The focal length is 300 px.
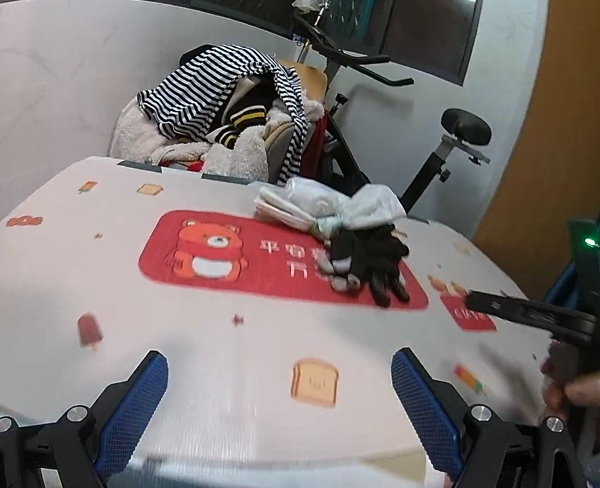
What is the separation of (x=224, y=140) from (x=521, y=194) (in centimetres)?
82.7

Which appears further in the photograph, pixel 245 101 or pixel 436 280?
pixel 245 101

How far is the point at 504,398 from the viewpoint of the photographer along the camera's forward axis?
0.255 metres

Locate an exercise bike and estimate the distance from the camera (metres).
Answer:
[450, 149], 0.978 metres

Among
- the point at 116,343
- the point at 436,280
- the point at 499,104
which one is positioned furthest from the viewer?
the point at 499,104

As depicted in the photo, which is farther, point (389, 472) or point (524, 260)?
point (524, 260)

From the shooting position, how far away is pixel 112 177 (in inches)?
18.14

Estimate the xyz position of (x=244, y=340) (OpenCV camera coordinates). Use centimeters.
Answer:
(-4.9, 8.5, 25.2)

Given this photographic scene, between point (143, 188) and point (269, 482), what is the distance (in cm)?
47.4

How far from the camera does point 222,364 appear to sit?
224 millimetres

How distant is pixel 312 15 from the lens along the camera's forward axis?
4.467 ft

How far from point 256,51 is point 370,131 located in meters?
0.745

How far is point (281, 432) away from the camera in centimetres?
18.5

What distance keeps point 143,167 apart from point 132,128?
372mm

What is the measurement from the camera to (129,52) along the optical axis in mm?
754

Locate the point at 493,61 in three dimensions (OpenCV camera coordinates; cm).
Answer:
(87.3, -82.6, 93.6)

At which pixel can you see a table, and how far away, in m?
(231, 334), 0.253 m

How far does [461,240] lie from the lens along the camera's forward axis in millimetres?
677

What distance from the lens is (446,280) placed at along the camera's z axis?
1.507 ft
